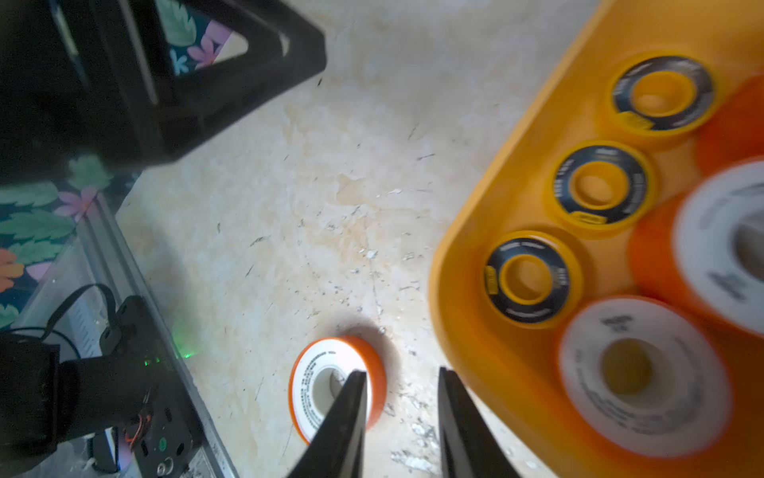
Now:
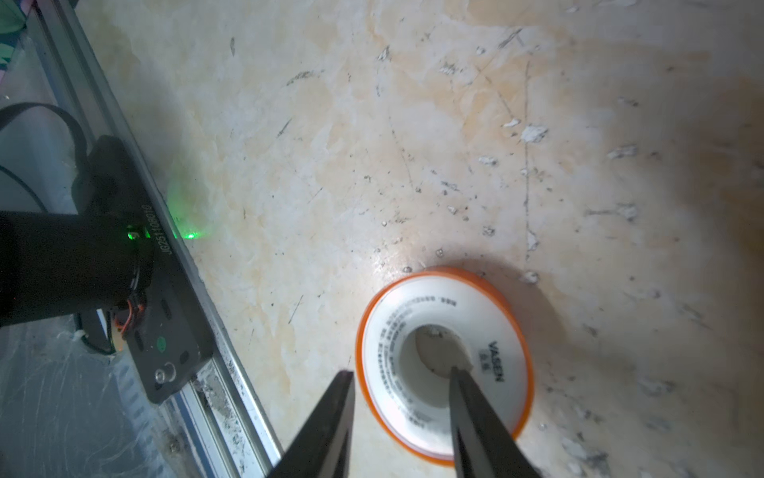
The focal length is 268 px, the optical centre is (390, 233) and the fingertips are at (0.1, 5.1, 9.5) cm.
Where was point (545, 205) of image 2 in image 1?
[382, 289]
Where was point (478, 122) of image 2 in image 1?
[347, 252]
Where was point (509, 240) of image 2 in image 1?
[369, 311]
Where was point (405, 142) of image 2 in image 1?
[314, 268]
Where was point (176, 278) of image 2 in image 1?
[176, 388]
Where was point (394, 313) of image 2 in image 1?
[307, 367]
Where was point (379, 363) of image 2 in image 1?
[301, 401]
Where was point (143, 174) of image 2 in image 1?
[156, 318]
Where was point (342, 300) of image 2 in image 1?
[288, 373]
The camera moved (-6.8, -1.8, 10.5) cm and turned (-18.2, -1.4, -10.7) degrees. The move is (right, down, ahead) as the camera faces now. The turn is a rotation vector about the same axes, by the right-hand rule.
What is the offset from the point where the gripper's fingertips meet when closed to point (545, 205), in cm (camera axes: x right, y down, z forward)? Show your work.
Match in image 1: (382, 289)
Lens distortion: small
With the camera's turn undone = (382, 289) rotated by (18.2, 1.4, 10.7) degrees = (386, 202)
Parallax in x = 386 - 545 = -159 px
Pixels from centre = 386 - 390 = -4 px
Depth = (focal length · move right - pixels from centre · move ahead) / parallax = (268 · (-6.8) - (-4) · 10.5) / (-159) = (-1822.4 - (-42)) / (-159) = -1780.4 / (-159) = 11.2 cm
Right of the camera = (x - centre x) · depth / focal length = (545 - 390) · 11.2 / 268 = 6.5 cm
Down from the camera = (y - centre y) · depth / focal length = (205 - 233) · 11.2 / 268 = -1.2 cm
Offset = (right, down, depth) - fingertips = (6.5, -1.2, 11.2) - (0.1, 5.1, 9.5) = (6.4, -6.3, 1.7) cm
Would closing now pinch that exact spot? no
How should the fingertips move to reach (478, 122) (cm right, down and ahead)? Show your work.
Match in image 1: (347, 252)
Lens distortion: small
With the camera's turn undone = (347, 252) rotated by (18.2, 1.4, 10.7) degrees = (358, 158)
Parallax in x = 358 - 478 = -120 px
Pixels from centre = 358 - 390 = -32 px
Depth = (focal length · move right - pixels from centre · move ahead) / parallax = (268 · (-6.8) - (-32) · 10.5) / (-120) = (-1822.4 - (-336)) / (-120) = -1486.4 / (-120) = 12.4 cm
Right of the camera ≈ 4.0 cm
Down from the camera ≈ -4.8 cm
Offset = (right, down, depth) - fingertips = (4.0, -4.8, 12.4) - (0.1, 5.1, 9.5) = (3.9, -9.9, 2.9) cm
Would closing now pinch that exact spot? no
